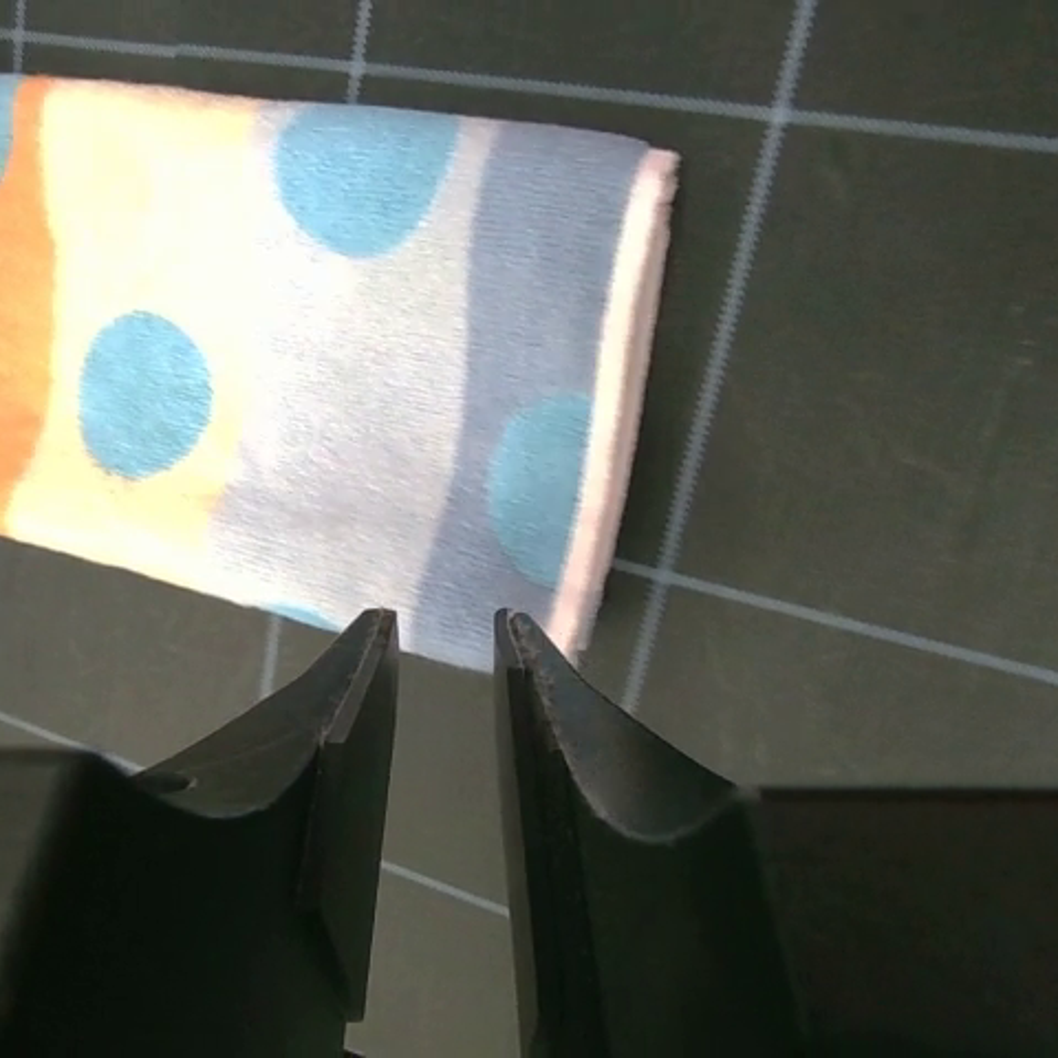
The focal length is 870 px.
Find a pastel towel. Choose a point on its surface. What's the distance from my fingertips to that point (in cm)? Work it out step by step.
Where the fingertips would meet: pixel (441, 632), depth ≈ 14.9 cm
Pastel towel: pixel (300, 362), depth ≈ 21.6 cm
Forward = object depth - fingertip depth = 21.6 - 14.9 = 6.7 cm
Right of the fingertips ≈ -3.6 cm
Down from the fingertips ≈ -5.9 cm
Straight-line distance = √(forward² + right² + down²) = √(6.7² + (-3.6)² + (-5.9)²) = 9.6 cm
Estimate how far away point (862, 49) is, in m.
0.182
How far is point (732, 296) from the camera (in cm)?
19.9
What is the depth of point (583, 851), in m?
0.051
